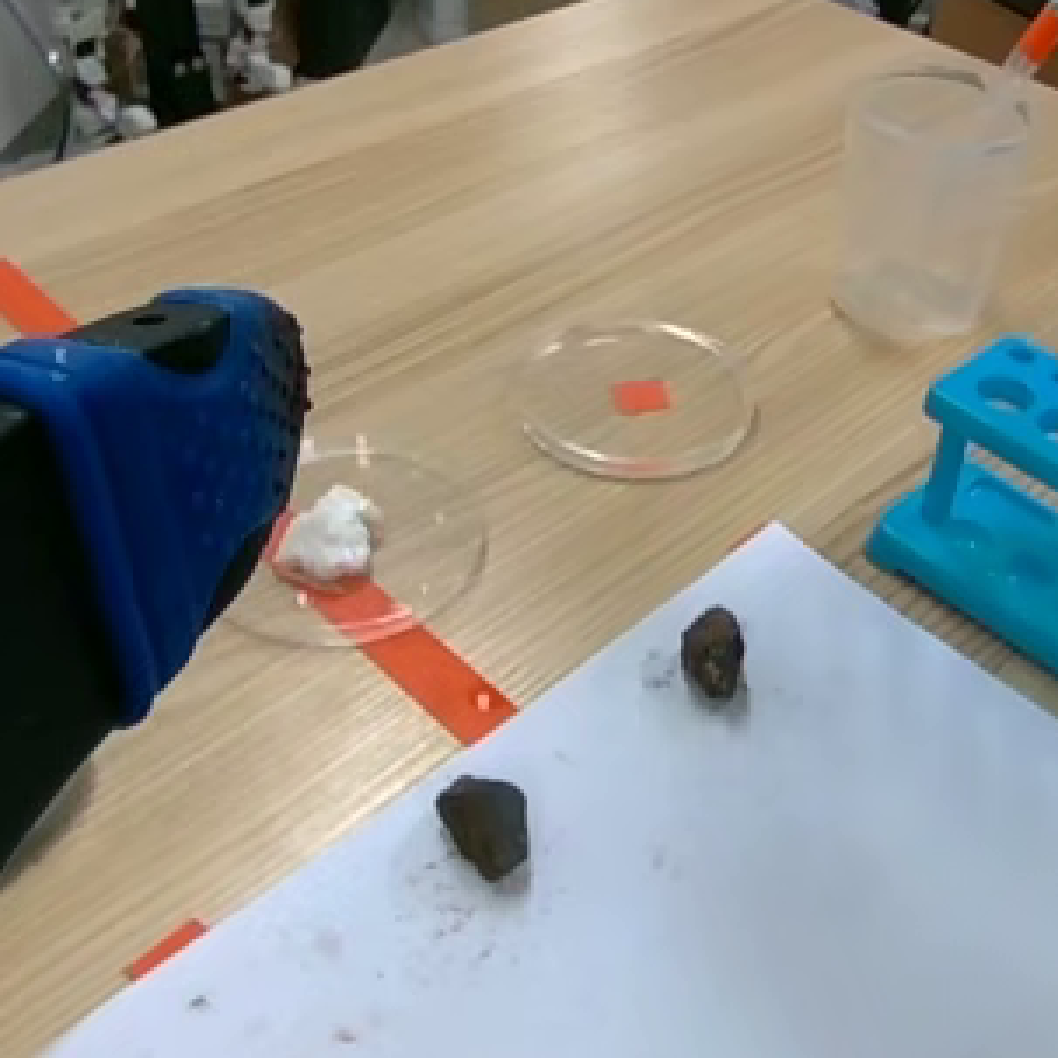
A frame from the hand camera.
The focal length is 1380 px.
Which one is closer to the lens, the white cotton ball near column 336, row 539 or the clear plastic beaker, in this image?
The white cotton ball.

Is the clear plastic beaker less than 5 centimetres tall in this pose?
No.

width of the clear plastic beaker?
7 centimetres.

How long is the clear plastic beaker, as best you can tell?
11 centimetres.

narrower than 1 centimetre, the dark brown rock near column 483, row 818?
No.

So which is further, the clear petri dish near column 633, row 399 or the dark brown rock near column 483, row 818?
The clear petri dish.

